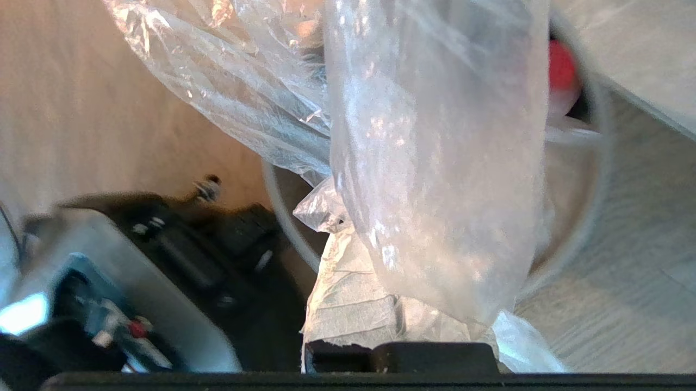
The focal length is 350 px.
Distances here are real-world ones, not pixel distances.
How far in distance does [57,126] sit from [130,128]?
0.821ft

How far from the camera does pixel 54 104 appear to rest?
81.1cm

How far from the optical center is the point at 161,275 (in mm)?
424

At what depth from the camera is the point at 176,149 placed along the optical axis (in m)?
0.697

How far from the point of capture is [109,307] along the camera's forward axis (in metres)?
0.510

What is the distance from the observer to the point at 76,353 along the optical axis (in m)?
0.434

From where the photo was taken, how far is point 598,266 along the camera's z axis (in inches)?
18.08

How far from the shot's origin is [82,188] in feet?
2.790

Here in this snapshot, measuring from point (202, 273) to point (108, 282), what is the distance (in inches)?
5.93

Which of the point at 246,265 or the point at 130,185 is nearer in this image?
the point at 246,265

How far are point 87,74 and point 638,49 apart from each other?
961 mm

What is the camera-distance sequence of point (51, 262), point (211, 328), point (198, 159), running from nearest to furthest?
point (211, 328), point (51, 262), point (198, 159)

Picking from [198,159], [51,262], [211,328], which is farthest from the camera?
[198,159]

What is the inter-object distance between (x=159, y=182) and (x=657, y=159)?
83.3 cm

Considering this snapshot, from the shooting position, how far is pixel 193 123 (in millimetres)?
665

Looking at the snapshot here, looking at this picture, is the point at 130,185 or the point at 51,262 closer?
the point at 51,262

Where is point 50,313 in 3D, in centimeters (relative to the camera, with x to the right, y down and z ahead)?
(-48.0, 18.6, 56.0)

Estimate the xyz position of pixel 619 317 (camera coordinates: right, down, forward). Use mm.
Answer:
(360, 160, 463)

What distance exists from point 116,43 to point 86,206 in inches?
15.95

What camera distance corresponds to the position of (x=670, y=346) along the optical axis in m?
0.448

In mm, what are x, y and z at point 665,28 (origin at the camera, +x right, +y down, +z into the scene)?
(349, -187, 383)

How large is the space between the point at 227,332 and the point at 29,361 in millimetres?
203
